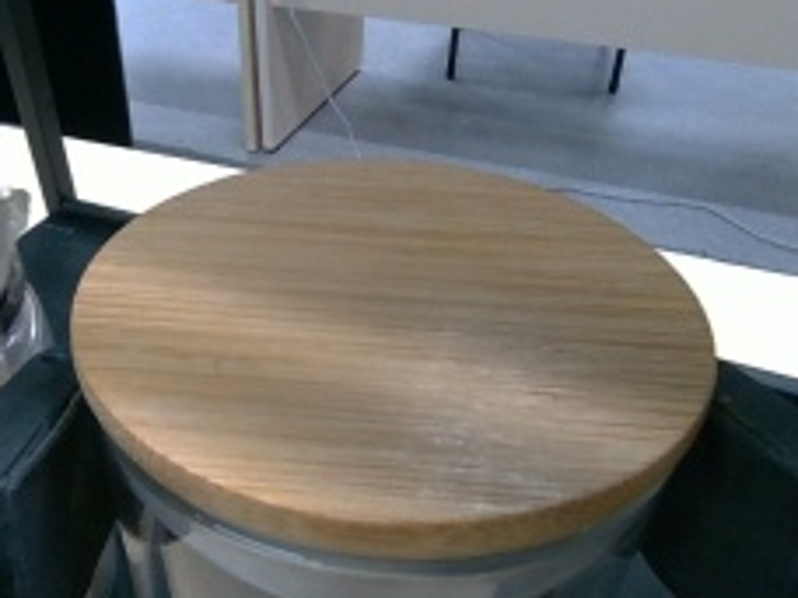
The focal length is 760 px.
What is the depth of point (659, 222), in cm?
150.0
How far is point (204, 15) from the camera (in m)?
2.454
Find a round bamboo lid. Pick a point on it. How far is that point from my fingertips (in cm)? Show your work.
Where the fingertips would meet: at (356, 377), depth ≈ 11.2 cm
Round bamboo lid: at (393, 351), depth ≈ 6.5 cm
Forward = object depth - fingertip depth = 6.5 - 11.2 = -4.7 cm
Right of the fingertips ≈ -0.1 cm
Down from the fingertips ≈ -0.5 cm
Total distance = sqrt(forward^2 + right^2 + down^2) = sqrt((-4.7)^2 + (-0.1)^2 + (-0.5)^2) = 4.7 cm
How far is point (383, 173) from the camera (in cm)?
9.0
